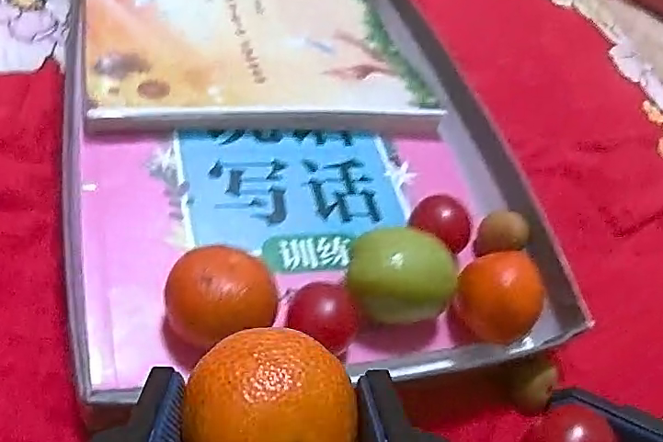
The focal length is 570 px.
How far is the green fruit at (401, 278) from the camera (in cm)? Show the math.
Physical size ≈ 3.9 cm
Endpoints: (401, 227), (401, 323)
Apparent size = 323 - 227 = 96 px
Depth = focal length * physical size / apparent size = 570 * 3.9 / 96 = 23.2 cm
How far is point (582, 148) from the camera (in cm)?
36.3
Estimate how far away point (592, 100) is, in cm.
39.6
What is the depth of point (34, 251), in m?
0.224
